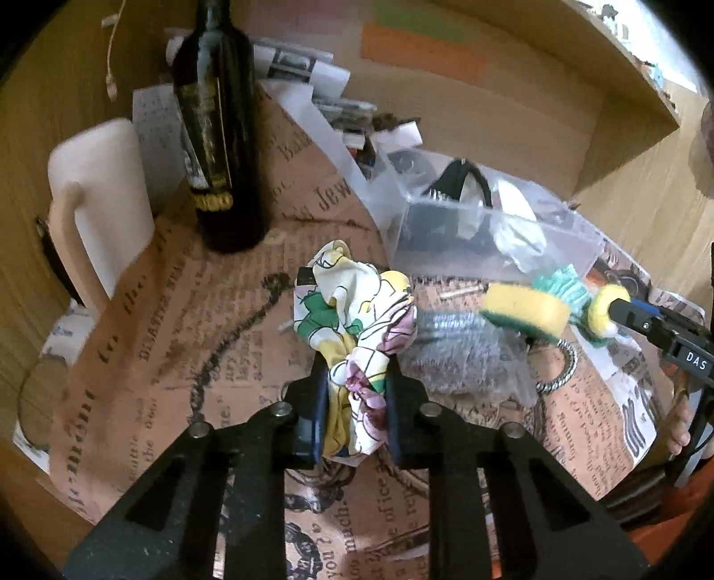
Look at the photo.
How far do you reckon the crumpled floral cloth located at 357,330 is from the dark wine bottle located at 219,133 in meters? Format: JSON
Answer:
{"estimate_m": 0.187}
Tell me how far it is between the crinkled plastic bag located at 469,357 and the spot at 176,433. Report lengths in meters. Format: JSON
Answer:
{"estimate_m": 0.176}
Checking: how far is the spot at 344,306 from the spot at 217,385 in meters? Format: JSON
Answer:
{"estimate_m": 0.093}
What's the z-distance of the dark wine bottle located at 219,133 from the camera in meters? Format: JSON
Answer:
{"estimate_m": 0.172}
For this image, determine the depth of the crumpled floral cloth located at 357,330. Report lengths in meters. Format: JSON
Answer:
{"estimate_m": 0.113}
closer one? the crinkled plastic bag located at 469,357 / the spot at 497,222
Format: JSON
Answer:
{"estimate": "crinkled plastic bag located at 469,357"}
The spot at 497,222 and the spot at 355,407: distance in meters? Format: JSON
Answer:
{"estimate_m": 0.183}
